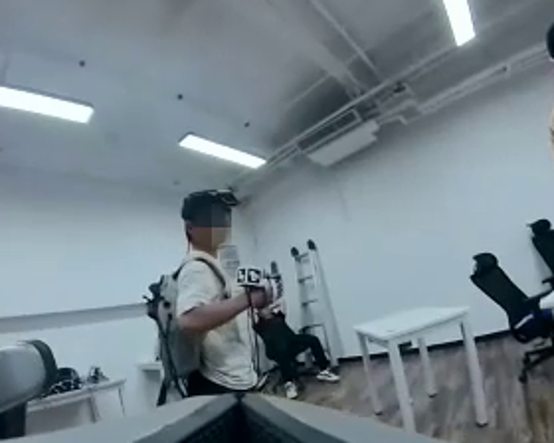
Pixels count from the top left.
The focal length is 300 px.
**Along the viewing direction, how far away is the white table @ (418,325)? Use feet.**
roughly 5.0 ft

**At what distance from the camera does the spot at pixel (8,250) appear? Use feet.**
roughly 6.9 ft

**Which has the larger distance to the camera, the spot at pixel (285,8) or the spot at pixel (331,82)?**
the spot at pixel (331,82)

